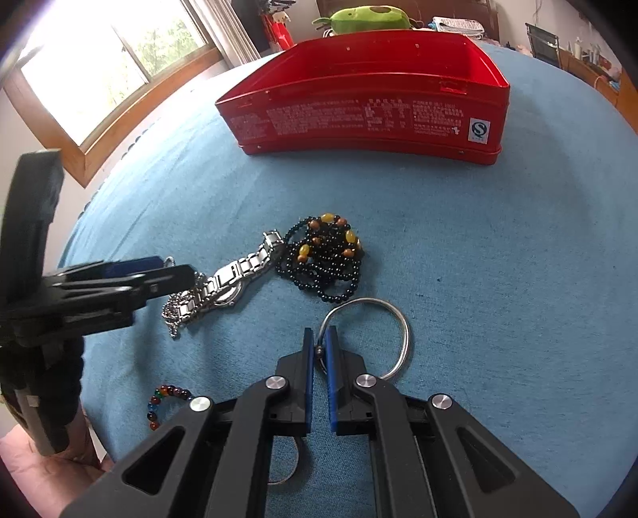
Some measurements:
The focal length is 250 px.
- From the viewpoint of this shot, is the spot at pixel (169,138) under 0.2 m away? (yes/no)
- no
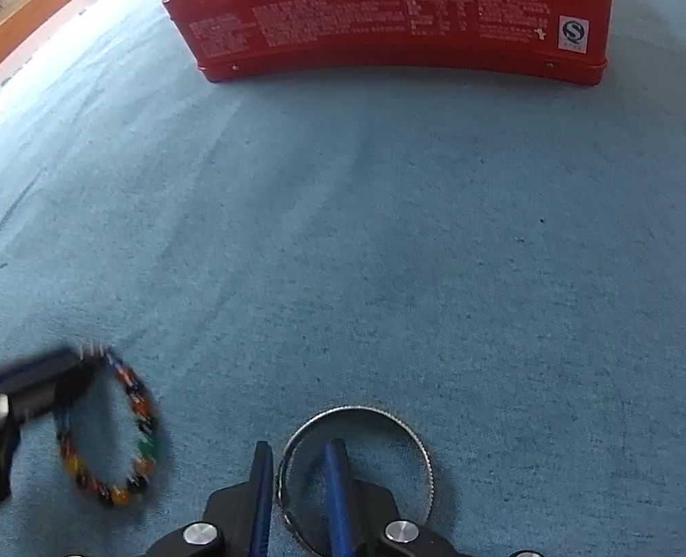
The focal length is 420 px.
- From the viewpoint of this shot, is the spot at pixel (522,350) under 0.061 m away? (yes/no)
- no
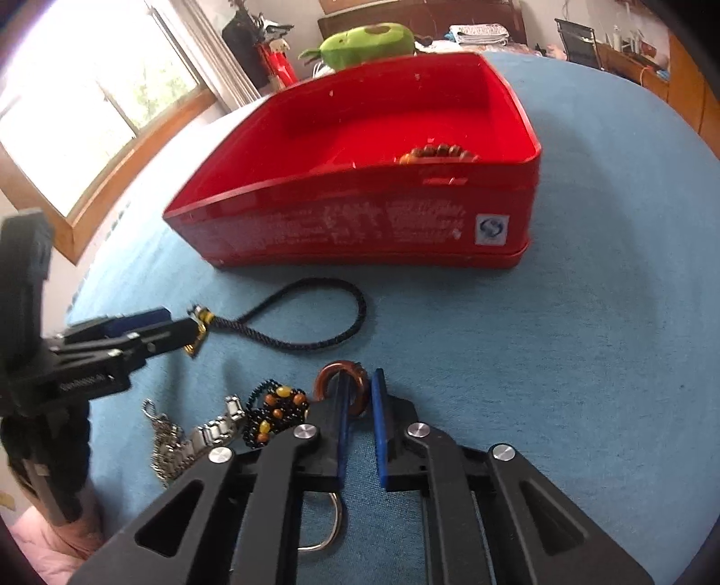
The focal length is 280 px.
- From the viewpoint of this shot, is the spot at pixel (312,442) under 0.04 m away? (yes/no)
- no
